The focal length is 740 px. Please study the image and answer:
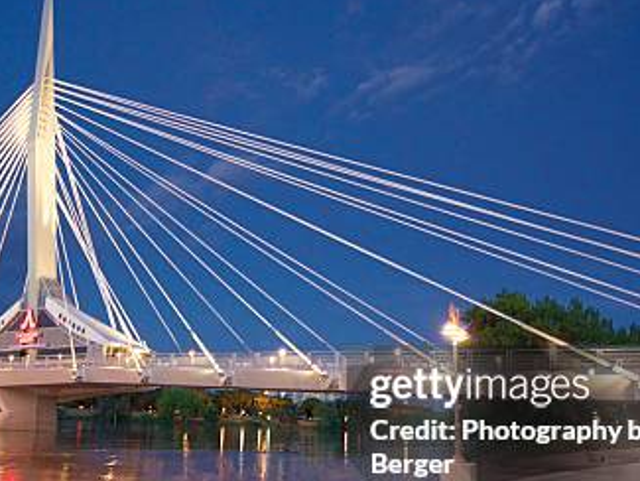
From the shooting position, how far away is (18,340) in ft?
203

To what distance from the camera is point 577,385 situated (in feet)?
101

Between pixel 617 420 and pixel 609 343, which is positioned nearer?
pixel 617 420

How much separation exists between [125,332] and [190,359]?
15136mm

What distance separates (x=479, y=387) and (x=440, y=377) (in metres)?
6.55

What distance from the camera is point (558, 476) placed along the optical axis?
25749 millimetres

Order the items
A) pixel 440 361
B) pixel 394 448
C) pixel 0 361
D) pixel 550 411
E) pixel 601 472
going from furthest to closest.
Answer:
1. pixel 394 448
2. pixel 0 361
3. pixel 550 411
4. pixel 440 361
5. pixel 601 472

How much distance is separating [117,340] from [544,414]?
33.5m

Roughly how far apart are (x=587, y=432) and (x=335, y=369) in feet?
45.1

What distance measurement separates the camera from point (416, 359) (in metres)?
33.8

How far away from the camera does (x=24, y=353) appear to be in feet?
216

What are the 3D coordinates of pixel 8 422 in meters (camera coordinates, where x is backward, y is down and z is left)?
(-57.24, 14.89, 25.40)

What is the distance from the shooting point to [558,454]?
1785 inches

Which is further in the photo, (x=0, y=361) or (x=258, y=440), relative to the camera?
(x=258, y=440)

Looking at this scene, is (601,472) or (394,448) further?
(394,448)

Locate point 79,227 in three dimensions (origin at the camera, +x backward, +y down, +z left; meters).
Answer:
(-49.73, -0.88, 16.63)

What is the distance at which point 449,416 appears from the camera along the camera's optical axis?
214 feet

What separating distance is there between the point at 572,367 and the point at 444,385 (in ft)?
20.0

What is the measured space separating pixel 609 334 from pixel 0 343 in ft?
178

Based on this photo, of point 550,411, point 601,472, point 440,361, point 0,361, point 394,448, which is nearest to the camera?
point 601,472

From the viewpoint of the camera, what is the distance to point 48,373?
4952 centimetres

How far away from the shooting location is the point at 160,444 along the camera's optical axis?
206 feet

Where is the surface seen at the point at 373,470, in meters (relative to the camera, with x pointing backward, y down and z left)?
(-42.77, 13.37, -3.04)
